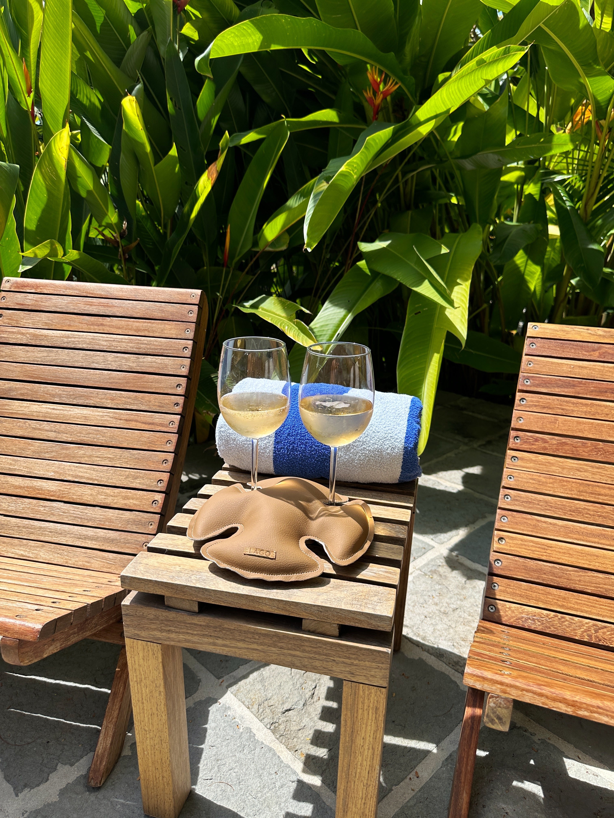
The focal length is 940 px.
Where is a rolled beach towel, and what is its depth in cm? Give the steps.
Position in the image: (314, 455)
Edges: (217, 444), (417, 441)
Apparent size = √((417 − 217)² + (444 − 441)²) = 200 px
Real size ≈ 33.4 cm
Distance = focal length × real size ÷ apparent size = 940 × 33.4 ÷ 200 = 157.0 cm
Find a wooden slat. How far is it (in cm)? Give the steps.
Position in the image: (264, 592)
Edges: (123, 570), (394, 609)
Apparent size = √((394 − 123)² + (609 − 570)²) = 274 px
Real size ≈ 36.7 cm
Distance = focal length × real size ÷ apparent size = 940 × 36.7 ÷ 274 = 125.9 cm
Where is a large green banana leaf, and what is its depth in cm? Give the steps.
Position in the image: (436, 324)
Edges: (419, 453), (473, 224)
Apparent size = √((473 − 419)² + (453 − 224)²) = 235 px
Real size ≈ 52.5 cm
Distance = focal length × real size ÷ apparent size = 940 × 52.5 ÷ 235 = 210.0 cm
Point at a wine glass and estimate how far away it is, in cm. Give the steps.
Position in the image: (336, 397)
Edges: (330, 505), (340, 343)
Apparent size = √((340 − 330)² + (505 − 343)²) = 162 px
Real size ≈ 22.6 cm
Distance = focal length × real size ÷ apparent size = 940 × 22.6 ÷ 162 = 131.1 cm
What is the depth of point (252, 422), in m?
1.296
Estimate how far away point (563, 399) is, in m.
1.673
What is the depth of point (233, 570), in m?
1.274
